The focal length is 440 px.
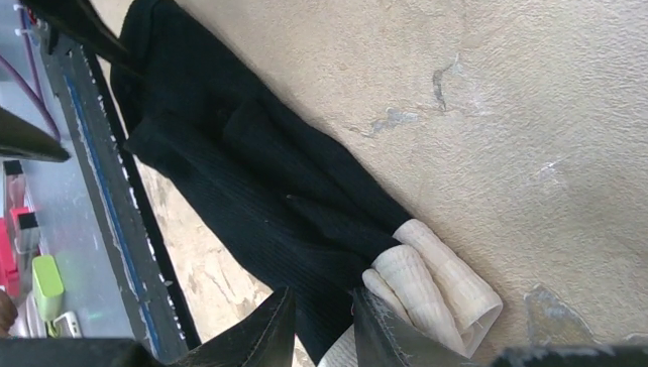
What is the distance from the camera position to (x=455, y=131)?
0.412ft

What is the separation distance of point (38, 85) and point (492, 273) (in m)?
0.603

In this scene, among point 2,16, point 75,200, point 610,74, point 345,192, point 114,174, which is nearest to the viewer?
point 610,74

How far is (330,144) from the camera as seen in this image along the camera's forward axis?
0.163 metres

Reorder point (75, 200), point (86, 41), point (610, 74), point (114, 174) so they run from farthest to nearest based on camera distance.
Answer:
point (75, 200)
point (114, 174)
point (86, 41)
point (610, 74)

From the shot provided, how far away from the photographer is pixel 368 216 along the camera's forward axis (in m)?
0.152

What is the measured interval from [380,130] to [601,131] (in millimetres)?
67

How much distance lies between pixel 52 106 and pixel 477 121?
530mm

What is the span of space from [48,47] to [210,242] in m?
0.338

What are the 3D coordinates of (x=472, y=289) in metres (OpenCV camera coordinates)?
(0.042, 0.030, 0.122)

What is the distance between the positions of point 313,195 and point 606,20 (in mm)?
105

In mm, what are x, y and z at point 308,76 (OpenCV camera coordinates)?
(-6, -42, 170)

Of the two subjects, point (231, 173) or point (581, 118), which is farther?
point (231, 173)

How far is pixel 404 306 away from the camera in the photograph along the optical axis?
0.418 feet

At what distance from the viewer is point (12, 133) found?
19.3 centimetres

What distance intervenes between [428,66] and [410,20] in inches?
0.59

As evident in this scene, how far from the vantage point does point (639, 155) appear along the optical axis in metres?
0.093

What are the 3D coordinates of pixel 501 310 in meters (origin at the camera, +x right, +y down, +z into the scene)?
(0.050, 0.036, 0.123)

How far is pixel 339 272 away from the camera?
0.491ft

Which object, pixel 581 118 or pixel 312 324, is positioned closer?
pixel 581 118

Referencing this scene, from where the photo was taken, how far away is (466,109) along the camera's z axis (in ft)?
0.400

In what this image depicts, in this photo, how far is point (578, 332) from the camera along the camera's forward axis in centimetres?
10.9

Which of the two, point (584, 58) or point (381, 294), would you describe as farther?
point (381, 294)
